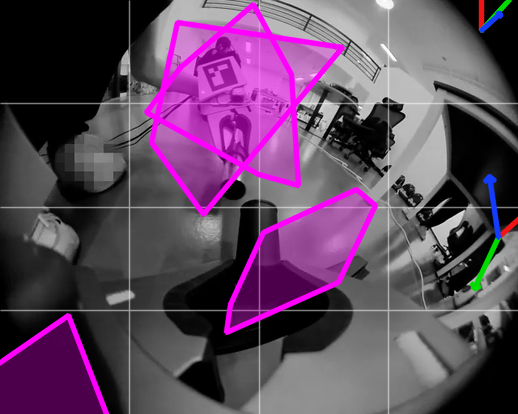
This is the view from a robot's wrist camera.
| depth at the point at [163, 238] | 150mm |
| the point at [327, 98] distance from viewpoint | 1560mm |
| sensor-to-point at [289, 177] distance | 395mm |
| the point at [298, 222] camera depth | 261mm |
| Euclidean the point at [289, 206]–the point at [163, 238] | 258mm |
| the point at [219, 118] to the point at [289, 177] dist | 271mm |
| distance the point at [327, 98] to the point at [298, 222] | 2503mm |
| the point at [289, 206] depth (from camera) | 289mm |
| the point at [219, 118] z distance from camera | 218mm |
